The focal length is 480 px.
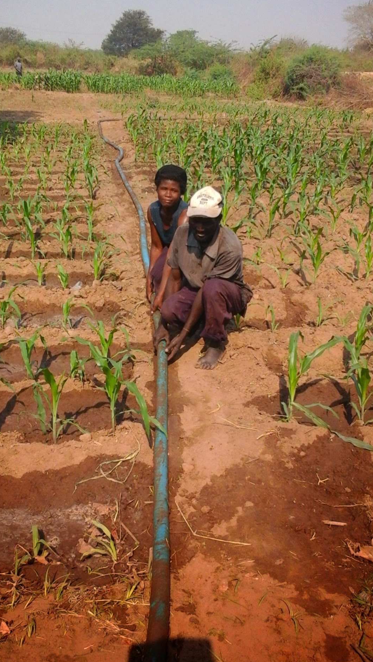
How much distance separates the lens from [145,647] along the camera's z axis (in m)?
1.68

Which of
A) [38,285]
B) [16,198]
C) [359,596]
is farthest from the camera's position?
[16,198]

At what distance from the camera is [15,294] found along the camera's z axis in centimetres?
421

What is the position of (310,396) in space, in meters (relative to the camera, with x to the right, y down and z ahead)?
(0.81, 0.43, 3.14)

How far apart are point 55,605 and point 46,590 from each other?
8cm

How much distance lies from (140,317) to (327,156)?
5.59 meters

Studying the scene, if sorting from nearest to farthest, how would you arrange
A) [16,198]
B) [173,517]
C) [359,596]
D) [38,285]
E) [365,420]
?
[359,596] < [173,517] < [365,420] < [38,285] < [16,198]

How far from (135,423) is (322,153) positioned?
21.9 ft

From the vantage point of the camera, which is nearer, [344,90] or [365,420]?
[365,420]

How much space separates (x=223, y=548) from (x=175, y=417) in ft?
3.09

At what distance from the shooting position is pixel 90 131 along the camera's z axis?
36.7 feet

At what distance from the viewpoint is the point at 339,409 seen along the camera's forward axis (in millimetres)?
3043

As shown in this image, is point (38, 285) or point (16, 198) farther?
point (16, 198)

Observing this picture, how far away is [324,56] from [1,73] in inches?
510

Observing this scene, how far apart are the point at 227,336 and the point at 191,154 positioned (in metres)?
5.44

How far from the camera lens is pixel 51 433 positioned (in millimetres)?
2844

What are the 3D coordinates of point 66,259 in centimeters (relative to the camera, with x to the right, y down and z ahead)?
(-124, -74, 490)

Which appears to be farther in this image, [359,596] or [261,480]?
[261,480]

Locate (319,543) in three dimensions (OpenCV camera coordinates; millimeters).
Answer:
(601, 961, 2161)

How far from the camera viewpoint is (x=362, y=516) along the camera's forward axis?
2.31 metres

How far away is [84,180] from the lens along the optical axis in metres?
7.32

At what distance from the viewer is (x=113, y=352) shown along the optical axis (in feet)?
11.7

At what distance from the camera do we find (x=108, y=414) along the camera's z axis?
2999mm
